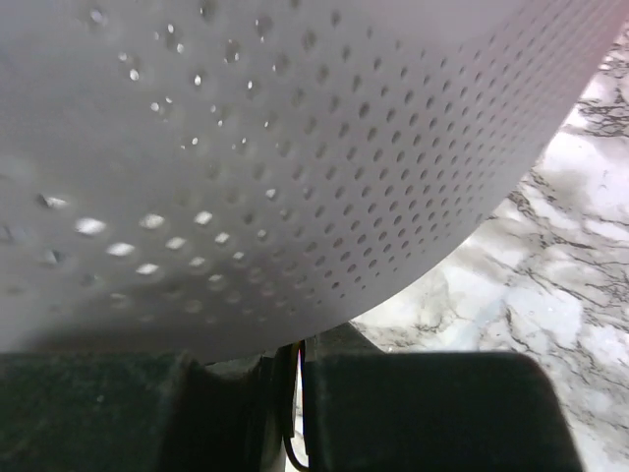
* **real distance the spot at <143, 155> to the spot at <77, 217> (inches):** 0.4
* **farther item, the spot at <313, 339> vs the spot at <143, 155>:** spot at <313, 339>
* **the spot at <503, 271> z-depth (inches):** 9.6
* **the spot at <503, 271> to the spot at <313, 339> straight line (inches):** 7.8
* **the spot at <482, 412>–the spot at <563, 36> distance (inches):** 3.4
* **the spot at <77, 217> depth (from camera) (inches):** 1.8
